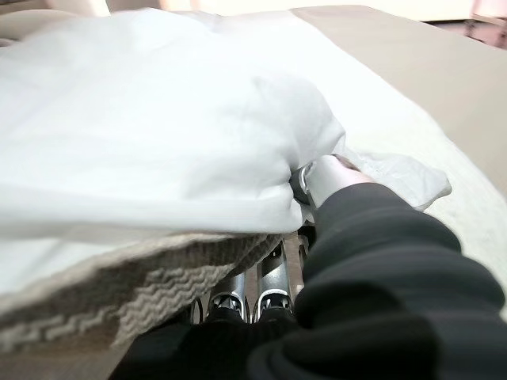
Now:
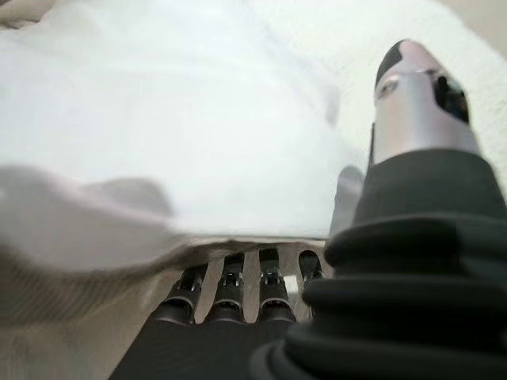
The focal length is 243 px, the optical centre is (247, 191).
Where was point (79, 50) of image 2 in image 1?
out of view
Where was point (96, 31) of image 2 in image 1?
out of view
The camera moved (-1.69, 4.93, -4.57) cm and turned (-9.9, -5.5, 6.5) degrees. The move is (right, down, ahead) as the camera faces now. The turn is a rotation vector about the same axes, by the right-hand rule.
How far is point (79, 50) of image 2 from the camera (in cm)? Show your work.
Match in image 1: out of view, so can't triangulate
Estimated depth ~ 17.0 cm
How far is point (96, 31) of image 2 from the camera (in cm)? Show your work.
Match in image 1: out of view, so can't triangulate
Estimated depth ~ 17.2 cm
